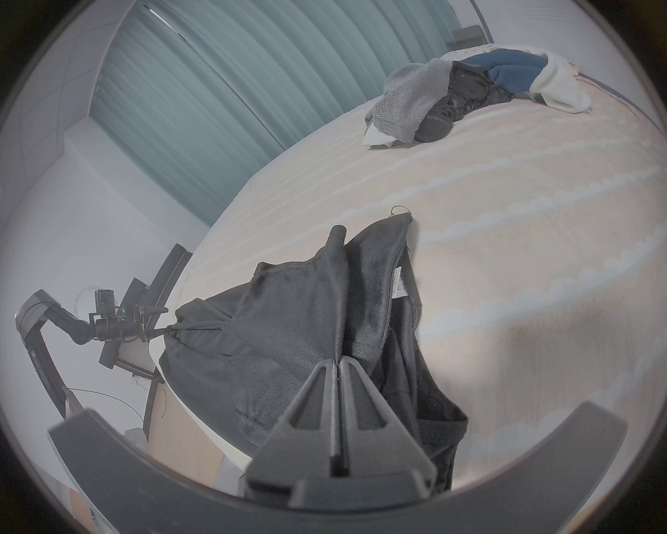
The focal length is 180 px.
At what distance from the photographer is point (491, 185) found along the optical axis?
134 mm

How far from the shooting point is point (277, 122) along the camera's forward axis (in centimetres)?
121.6

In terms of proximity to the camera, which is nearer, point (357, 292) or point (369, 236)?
point (357, 292)

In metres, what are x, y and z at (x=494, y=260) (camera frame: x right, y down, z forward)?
(0.119, -0.005, 0.105)

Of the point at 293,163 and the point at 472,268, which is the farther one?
the point at 293,163

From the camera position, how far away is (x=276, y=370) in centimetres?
14.0

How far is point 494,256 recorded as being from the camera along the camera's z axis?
106 mm

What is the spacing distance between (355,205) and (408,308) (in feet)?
0.549

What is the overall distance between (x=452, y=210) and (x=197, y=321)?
41.9cm

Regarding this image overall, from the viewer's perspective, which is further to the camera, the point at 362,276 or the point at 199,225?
the point at 199,225

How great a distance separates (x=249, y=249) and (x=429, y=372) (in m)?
0.382

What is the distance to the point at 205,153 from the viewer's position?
144.4 centimetres

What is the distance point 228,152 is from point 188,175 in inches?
28.14

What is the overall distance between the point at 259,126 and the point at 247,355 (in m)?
1.779

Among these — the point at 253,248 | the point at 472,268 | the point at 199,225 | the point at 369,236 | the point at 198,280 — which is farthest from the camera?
the point at 199,225

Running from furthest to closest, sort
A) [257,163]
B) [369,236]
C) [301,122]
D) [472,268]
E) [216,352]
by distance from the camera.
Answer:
[257,163] → [301,122] → [216,352] → [369,236] → [472,268]

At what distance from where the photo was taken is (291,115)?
116.7cm

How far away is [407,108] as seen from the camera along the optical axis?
206 millimetres

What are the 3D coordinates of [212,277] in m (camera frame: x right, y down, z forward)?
(-0.324, 0.027, 0.432)

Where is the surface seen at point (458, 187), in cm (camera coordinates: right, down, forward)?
(13.2, -8.3, 15.6)

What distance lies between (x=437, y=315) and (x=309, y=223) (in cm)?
22.4

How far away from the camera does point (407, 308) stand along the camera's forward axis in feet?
0.376

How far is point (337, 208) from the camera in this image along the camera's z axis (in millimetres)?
260
